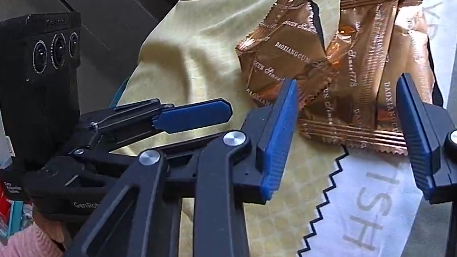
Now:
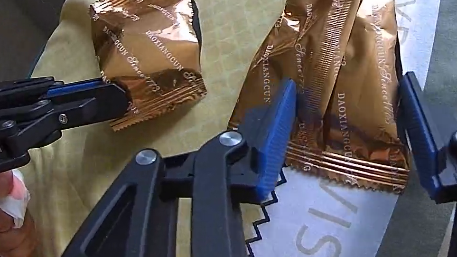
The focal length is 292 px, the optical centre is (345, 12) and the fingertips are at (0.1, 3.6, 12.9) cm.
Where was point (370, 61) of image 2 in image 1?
[408, 56]
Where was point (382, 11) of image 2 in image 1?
[414, 18]
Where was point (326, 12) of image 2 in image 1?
[371, 24]
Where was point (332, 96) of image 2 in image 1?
[380, 85]
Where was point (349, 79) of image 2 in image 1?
[392, 71]
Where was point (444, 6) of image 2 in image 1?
out of view
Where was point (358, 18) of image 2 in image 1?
[396, 26]
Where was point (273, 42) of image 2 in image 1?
[331, 54]
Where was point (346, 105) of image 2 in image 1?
[390, 87]
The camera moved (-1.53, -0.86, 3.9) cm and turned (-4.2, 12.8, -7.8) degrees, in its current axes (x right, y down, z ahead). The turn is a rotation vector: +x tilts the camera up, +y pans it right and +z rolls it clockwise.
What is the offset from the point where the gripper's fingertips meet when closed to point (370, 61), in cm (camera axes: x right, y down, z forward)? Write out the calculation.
In image 1: (408, 56)
Lens distortion: small
Corrected for the turn = (408, 56) rotated by (4.2, -12.8, 7.8) degrees = (337, 37)
Disparity in x = 337 - 370 = -33 px
Pixels from centre = 337 - 345 = -8 px
Depth = (focal length * move right - pixels from centre * move ahead) / disparity = (292 * (-1.53) - (-8) * 3.9) / (-33) = (-446.76 - (-31.2)) / (-33) = -415.56 / (-33) = 12.6 cm
Right of the camera = (x - centre x) * depth / focal length = (370 - 345) * 12.6 / 292 = 1.1 cm
Down from the camera = (y - centre y) * depth / focal length = (61 - 12) * 12.6 / 292 = 2.1 cm
From the fingertips = (right, down, depth) - fingertips = (1.1, 2.1, 12.6) - (0.1, 3.6, 12.9) = (1.0, -1.5, -0.3) cm
If I closed now, would that point be between the fingertips? maybe
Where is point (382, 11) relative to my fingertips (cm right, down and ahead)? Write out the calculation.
In image 1: (414, 18)
Lens distortion: small
Corrected for the turn = (414, 18) rotated by (4.2, -12.8, 7.8) degrees = (348, 1)
Disparity in x = 348 - 382 = -34 px
Pixels from centre = 348 - 345 = 3 px
Depth = (focal length * move right - pixels from centre * move ahead) / disparity = (292 * (-1.53) - 3 * 3.9) / (-34) = (-446.76 - 11.7) / (-34) = -458.46 / (-34) = 13.5 cm
Right of the camera = (x - centre x) * depth / focal length = (382 - 345) * 13.5 / 292 = 1.7 cm
Down from the camera = (y - centre y) * depth / focal length = (11 - 12) * 13.5 / 292 = 0.0 cm
From the fingertips = (right, down, depth) - fingertips = (1.7, 0.0, 13.5) - (0.1, 3.6, 12.9) = (1.6, -3.6, 0.6) cm
If I closed now, would that point be between the fingertips? no
